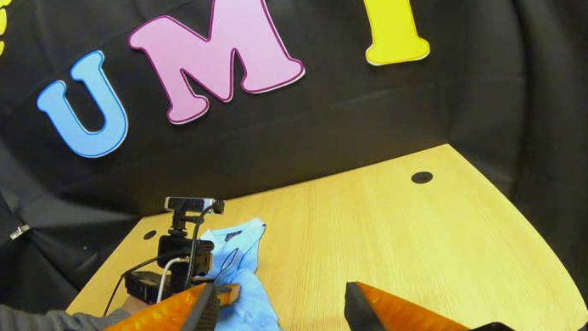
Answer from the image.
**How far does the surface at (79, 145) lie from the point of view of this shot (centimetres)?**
~65.1 cm

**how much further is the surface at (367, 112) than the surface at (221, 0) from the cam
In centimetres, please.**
~15.3 cm

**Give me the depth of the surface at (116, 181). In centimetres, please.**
~74.8 cm

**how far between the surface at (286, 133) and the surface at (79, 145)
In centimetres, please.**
~64.7 cm

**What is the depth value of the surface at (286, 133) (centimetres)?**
~67.7 cm

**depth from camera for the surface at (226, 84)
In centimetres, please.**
~60.1 cm

